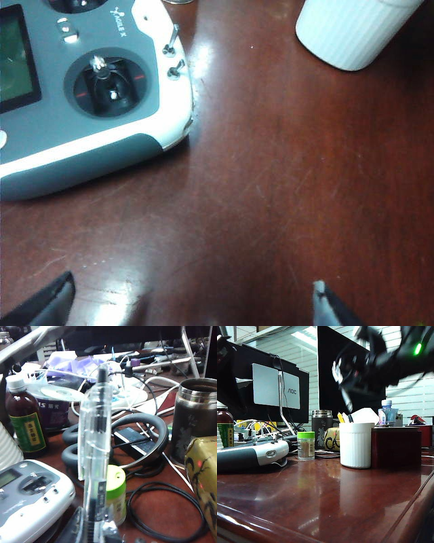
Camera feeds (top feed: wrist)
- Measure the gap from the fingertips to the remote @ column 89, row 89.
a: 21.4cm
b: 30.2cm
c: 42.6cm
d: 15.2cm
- d
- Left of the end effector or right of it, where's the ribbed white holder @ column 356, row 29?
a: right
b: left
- a
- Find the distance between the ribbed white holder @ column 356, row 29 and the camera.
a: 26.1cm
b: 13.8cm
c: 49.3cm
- a
